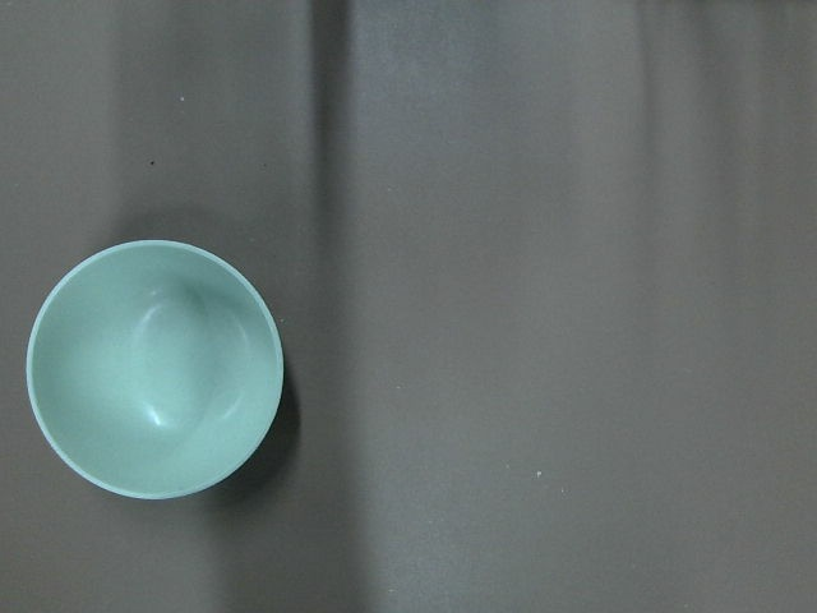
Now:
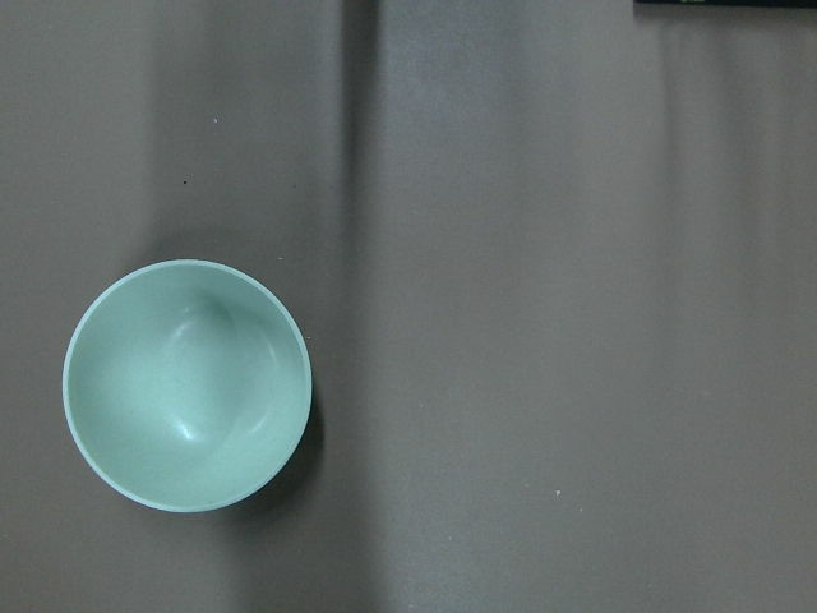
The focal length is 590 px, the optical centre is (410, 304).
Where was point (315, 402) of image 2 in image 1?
[289, 386]
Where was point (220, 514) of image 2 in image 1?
[192, 500]
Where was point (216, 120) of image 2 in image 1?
[183, 98]
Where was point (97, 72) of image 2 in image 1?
[59, 49]
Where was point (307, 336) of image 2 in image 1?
[280, 319]
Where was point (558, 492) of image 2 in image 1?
[539, 473]
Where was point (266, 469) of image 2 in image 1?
[238, 454]
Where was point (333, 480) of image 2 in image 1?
[310, 465]
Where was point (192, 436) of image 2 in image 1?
[163, 422]
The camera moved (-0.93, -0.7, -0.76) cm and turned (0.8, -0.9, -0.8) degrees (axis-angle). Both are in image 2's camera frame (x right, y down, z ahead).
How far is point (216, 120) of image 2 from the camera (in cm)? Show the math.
In image 1: (183, 98)
Lens distortion: small
Without the rotation = (183, 98) rotated by (-0.8, 0.9, 0.8) degrees = (197, 105)
Shift in x = 197 - 216 = -19 px
Pixels from centre = 197 - 410 = -213 px
Depth = (focal length × move right - pixels from centre × move ahead) / shift = (590 × (-0.93) - (-213) × (-0.76)) / (-19) = (-548.7 - 161.88) / (-19) = -710.58 / (-19) = 37.4 cm
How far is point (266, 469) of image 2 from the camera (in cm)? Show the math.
In image 1: (238, 454)
Lens distortion: small
Without the rotation = (238, 454) rotated by (-0.8, 0.9, 0.8) degrees = (245, 460)
Shift in x = 245 - 266 = -21 px
Pixels from centre = 245 - 410 = -165 px
Depth = (focal length × move right - pixels from centre × move ahead) / shift = (590 × (-0.93) - (-165) × (-0.76)) / (-21) = (-548.7 - 125.4) / (-21) = -674.1 / (-21) = 32.1 cm
